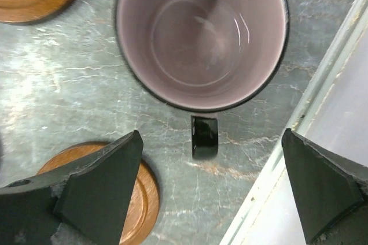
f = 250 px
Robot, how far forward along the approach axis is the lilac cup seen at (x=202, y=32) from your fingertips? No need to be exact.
Estimated 10 cm.
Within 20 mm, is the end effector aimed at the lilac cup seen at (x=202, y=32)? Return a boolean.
True
